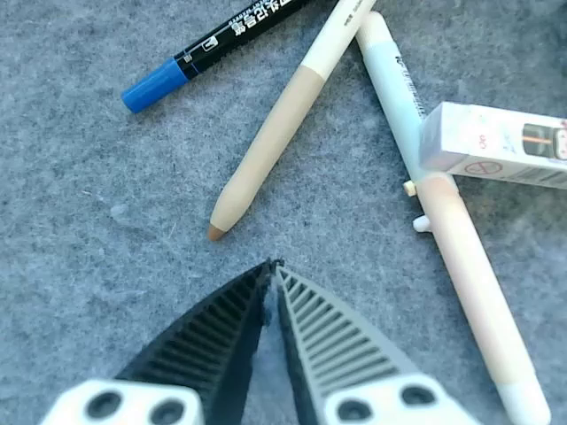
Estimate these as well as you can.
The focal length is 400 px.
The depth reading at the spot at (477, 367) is 13.1 cm.
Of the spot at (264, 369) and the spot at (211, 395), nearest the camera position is the spot at (211, 395).
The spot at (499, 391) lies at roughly 12.8 cm from the camera.
